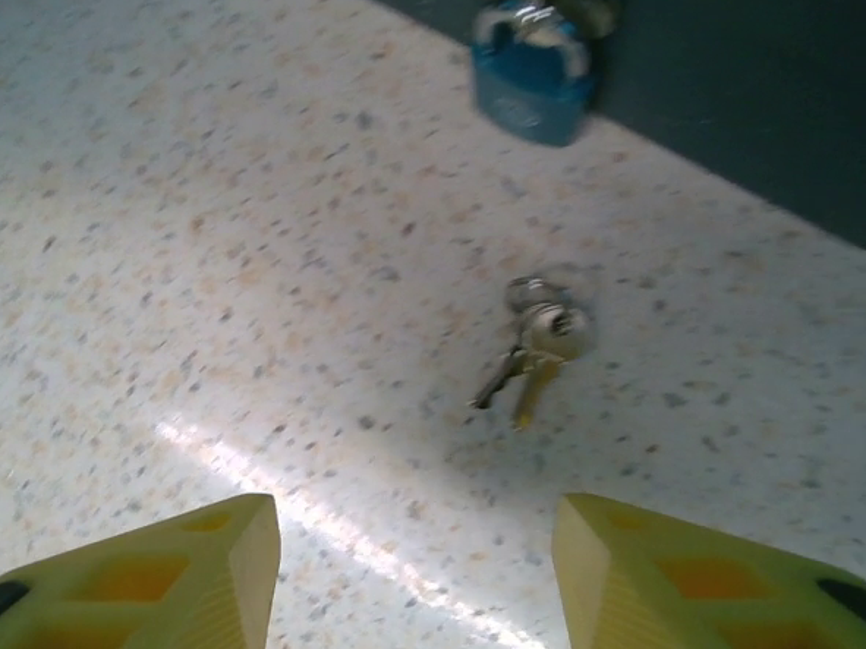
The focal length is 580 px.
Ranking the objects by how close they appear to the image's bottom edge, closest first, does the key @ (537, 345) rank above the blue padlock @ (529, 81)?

yes

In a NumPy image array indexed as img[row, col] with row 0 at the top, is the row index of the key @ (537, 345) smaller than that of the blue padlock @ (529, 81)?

no

